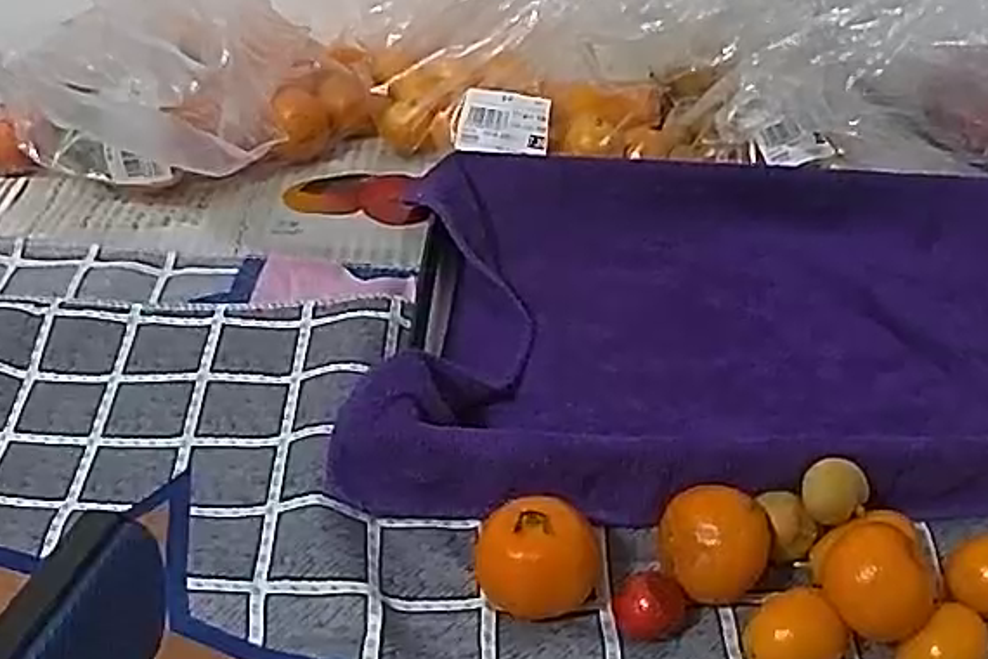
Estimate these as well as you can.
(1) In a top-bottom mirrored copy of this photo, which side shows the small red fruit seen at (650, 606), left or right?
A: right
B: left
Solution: A
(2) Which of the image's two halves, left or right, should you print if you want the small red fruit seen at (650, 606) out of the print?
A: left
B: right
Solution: A
